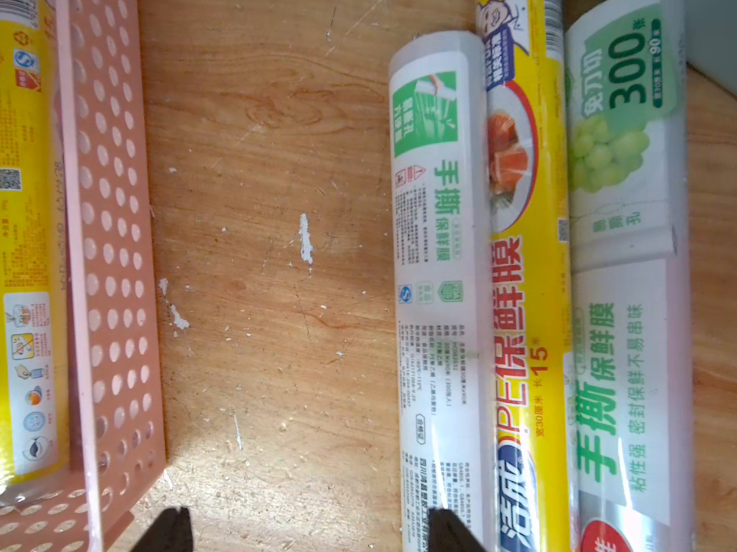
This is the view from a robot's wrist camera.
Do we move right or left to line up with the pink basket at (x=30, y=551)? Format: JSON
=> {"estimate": "left"}
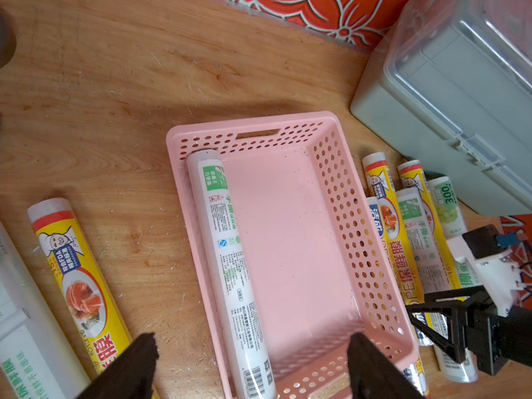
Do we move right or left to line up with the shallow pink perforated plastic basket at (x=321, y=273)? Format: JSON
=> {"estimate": "right"}
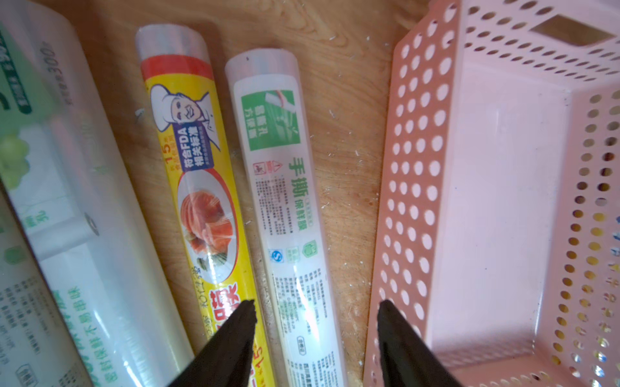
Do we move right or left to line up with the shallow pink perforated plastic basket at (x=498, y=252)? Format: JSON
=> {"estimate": "right"}
